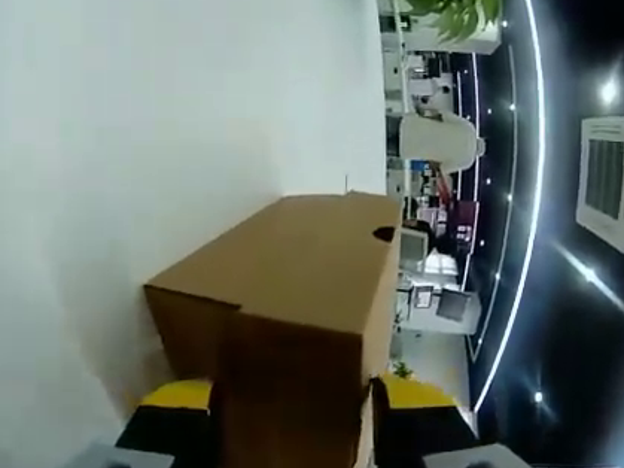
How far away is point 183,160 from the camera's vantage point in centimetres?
13.6

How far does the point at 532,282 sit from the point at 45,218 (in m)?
4.78

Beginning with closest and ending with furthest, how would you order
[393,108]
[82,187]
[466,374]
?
[82,187]
[393,108]
[466,374]

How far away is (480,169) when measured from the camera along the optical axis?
5.72m

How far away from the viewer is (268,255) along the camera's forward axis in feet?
0.46

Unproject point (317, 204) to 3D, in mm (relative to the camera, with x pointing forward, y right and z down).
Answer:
(218, 4, -20)

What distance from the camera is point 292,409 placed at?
0.340ft

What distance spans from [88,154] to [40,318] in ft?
0.19

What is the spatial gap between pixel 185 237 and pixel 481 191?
6.87m

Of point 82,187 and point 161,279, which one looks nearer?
point 82,187

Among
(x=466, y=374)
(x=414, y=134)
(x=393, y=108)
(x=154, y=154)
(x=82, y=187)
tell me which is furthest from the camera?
(x=466, y=374)

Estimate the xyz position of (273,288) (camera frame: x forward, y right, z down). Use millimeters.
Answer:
(111, -14, 19)

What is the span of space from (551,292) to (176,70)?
4.33m

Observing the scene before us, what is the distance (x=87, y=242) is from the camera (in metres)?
0.09

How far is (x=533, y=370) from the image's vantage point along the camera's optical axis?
316.0cm

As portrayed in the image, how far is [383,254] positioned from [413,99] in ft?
19.00

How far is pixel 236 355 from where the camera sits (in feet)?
0.35

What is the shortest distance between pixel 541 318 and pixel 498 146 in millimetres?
3368

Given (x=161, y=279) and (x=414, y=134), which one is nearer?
(x=161, y=279)

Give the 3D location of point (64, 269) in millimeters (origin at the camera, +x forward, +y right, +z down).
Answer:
(80, -81, 11)

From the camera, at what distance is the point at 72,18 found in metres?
0.06

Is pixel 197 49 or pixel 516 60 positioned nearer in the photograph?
pixel 197 49

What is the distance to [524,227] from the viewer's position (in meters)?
4.13
